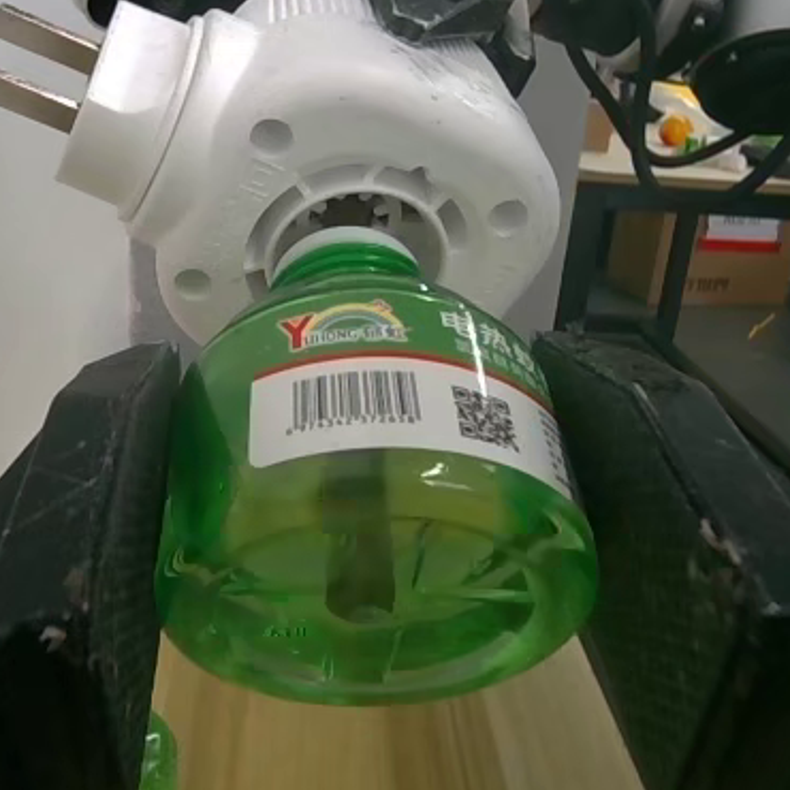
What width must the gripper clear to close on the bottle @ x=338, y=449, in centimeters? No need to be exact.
4cm

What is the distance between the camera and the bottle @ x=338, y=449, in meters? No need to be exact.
0.07m

